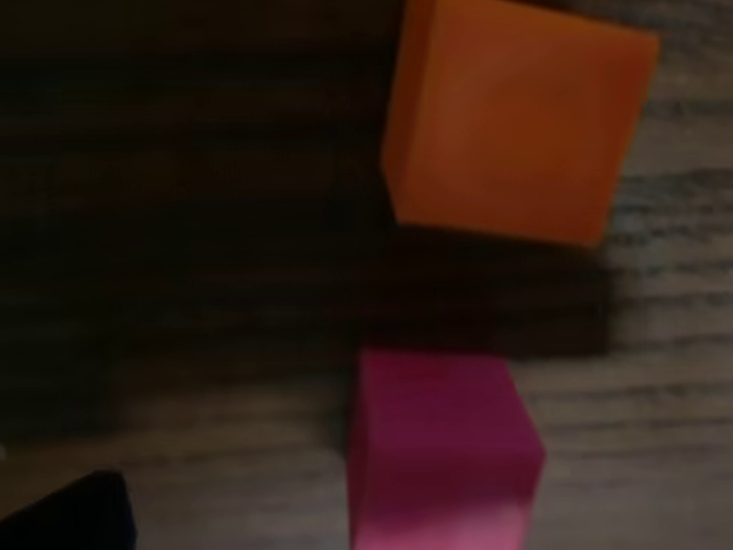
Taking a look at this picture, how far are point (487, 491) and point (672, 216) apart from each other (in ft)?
0.179

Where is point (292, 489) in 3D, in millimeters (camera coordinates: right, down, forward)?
(-13, 40, 124)

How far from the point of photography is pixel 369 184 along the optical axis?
0.330 ft

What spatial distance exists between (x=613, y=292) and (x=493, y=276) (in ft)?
0.073

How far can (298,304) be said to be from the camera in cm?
10.8

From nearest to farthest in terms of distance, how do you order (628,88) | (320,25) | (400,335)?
(628,88) → (320,25) → (400,335)

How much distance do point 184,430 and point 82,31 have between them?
65 mm

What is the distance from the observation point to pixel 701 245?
0.108 metres

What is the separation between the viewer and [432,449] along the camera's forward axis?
0.090 metres

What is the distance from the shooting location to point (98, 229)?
10.1 cm

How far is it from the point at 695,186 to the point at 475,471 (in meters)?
0.059

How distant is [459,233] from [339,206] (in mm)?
20

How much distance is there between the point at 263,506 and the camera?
0.411ft

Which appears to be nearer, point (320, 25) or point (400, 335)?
point (320, 25)

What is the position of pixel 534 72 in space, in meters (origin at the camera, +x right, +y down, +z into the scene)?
(0.018, -0.022, 0.069)

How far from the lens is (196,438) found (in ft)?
0.386

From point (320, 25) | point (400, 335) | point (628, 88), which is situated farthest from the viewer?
point (400, 335)

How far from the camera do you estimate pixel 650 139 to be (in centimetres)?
10.0

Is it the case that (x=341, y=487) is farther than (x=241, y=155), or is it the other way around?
(x=341, y=487)

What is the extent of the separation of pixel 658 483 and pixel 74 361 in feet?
0.369

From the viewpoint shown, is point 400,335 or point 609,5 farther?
point 400,335

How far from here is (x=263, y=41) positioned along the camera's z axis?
9.1 cm

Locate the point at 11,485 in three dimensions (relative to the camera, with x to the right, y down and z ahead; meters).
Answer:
(-0.060, 0.036, 0.119)
